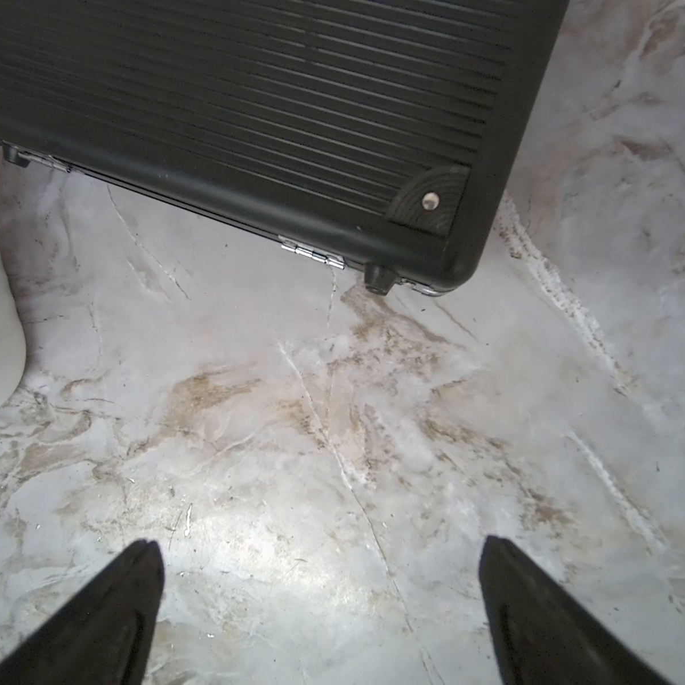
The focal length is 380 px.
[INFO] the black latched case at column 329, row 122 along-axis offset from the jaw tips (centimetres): 11
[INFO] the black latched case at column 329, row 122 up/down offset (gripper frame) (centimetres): up by 9
